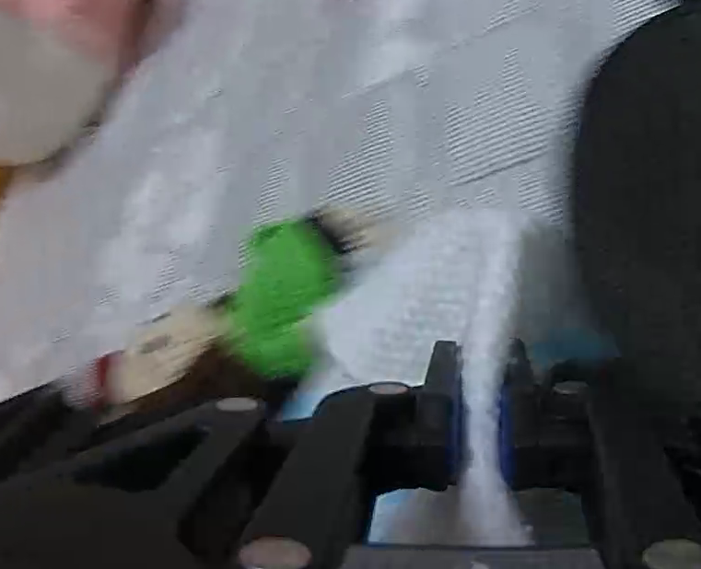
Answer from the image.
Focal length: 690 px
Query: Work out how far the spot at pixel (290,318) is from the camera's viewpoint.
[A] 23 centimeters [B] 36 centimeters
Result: [A]
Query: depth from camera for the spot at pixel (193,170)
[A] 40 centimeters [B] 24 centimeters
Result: [A]
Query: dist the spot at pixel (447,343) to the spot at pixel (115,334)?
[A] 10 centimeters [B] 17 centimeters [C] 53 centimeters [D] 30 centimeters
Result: [D]
